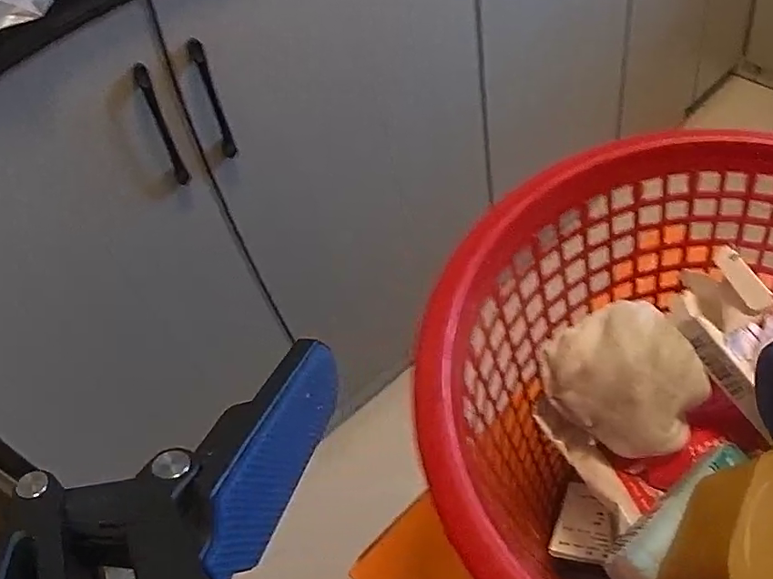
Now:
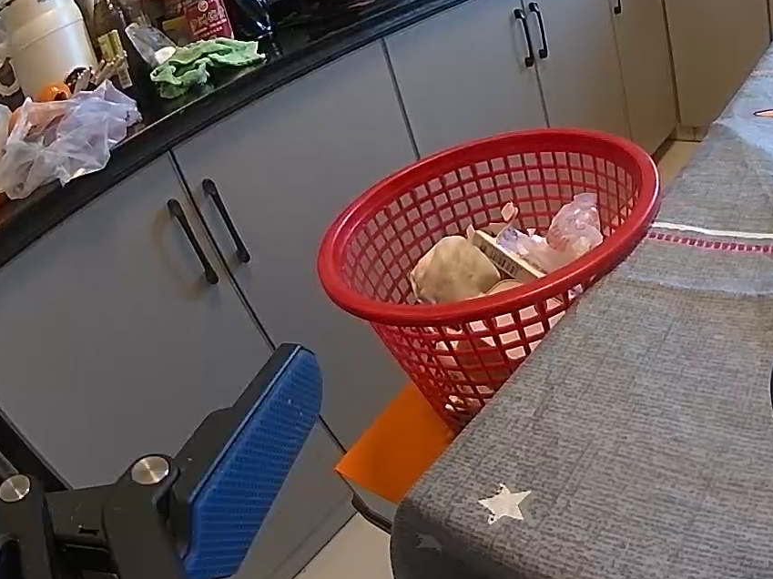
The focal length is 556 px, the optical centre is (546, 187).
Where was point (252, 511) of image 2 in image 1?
on the gripper
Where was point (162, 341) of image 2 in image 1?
[106, 255]
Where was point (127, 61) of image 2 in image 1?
out of view
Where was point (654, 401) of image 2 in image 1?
out of view
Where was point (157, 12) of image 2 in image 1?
out of view
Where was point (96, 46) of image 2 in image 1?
out of view
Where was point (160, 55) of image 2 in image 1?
out of view
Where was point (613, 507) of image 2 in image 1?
out of view
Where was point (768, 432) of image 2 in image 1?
out of view
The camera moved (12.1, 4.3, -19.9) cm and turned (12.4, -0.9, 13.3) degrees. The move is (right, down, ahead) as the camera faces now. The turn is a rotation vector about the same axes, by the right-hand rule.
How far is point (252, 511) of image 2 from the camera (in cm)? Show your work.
Same point in image 1: it moves with the camera, so can't triangulate
Depth ≈ 7.1 cm
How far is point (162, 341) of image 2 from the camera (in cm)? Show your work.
Same point in image 1: (106, 255)
Lens distortion: too large to triangulate
Depth ≈ 57.8 cm
